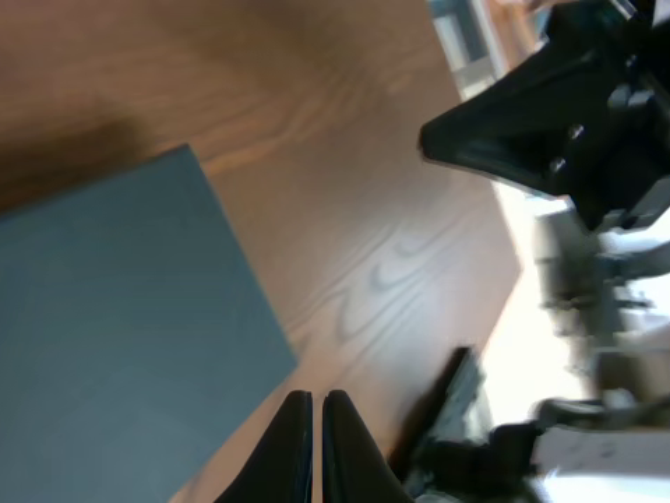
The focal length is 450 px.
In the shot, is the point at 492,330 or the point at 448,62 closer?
the point at 492,330

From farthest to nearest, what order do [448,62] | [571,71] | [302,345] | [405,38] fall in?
[448,62] > [405,38] > [302,345] > [571,71]

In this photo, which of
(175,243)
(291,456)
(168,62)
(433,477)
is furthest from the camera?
(433,477)

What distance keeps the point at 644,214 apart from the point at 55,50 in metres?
0.392

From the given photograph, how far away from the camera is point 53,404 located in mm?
220

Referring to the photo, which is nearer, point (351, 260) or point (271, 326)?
point (271, 326)

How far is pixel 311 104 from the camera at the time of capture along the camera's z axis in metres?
0.543

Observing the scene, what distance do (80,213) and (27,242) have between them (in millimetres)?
32

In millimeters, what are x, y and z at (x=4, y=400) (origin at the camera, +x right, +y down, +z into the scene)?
(-156, 70, 205)

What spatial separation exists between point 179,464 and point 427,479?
1.231ft

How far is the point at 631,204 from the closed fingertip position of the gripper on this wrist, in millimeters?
184

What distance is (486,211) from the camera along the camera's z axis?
881 mm

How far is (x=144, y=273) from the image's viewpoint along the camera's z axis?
267mm

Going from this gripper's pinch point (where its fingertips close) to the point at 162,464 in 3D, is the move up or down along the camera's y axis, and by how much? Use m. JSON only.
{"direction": "down", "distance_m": 0.089}

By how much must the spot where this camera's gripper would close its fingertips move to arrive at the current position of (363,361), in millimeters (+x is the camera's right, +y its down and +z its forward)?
(38, 95, 440)

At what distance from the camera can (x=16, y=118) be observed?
301mm

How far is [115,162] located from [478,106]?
0.908 feet

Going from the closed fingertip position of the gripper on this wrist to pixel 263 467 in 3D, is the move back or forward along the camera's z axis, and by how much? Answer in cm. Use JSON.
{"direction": "back", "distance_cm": 3.3}

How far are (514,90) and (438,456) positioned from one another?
456 mm

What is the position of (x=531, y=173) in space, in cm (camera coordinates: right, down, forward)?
(9.7, -3.9, 23.0)

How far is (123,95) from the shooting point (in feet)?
1.194

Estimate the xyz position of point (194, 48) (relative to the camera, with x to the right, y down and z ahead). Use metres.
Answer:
(-0.134, -0.194, 0.426)

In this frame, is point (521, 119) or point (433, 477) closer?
point (521, 119)

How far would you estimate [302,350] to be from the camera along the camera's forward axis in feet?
1.526

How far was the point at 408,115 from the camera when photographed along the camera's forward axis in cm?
71.3

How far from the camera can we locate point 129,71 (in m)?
0.371

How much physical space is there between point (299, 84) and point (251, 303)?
12.30 inches
